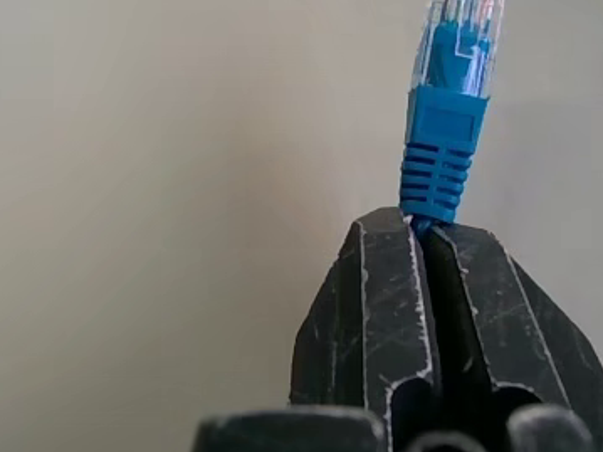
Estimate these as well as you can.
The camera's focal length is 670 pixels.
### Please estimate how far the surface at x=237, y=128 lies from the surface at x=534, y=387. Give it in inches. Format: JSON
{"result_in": 3.4}

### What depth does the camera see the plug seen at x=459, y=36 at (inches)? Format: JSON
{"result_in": 3.8}

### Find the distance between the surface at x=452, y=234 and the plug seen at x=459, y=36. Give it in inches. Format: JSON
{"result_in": 1.2}

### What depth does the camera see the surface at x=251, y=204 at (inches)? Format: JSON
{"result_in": 4.7}

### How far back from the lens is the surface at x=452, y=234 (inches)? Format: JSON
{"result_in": 3.6}

